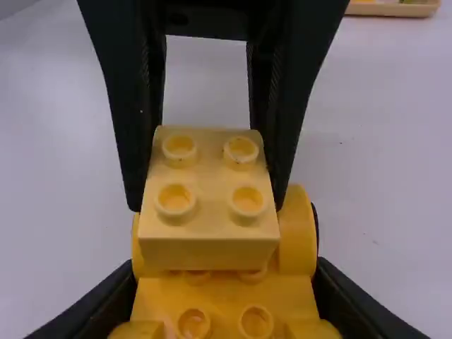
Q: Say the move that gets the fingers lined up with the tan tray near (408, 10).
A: right: 21.3 cm, up: 10.3 cm
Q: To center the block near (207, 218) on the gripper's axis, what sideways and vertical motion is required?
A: left: 0.5 cm, up: 3.2 cm
